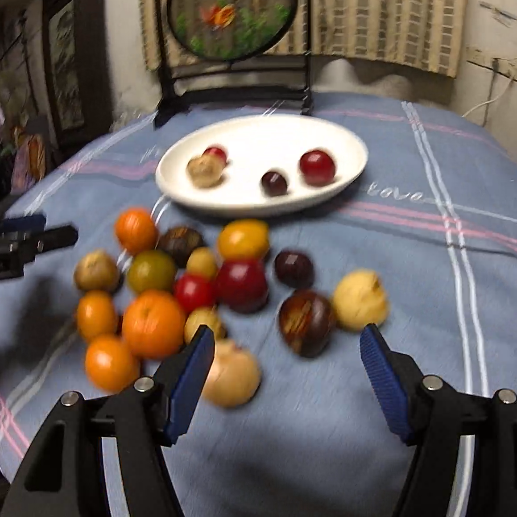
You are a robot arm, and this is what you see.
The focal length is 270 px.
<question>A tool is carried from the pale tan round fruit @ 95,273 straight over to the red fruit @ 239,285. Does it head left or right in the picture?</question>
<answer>right</answer>
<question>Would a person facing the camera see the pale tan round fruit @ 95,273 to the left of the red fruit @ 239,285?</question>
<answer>no</answer>
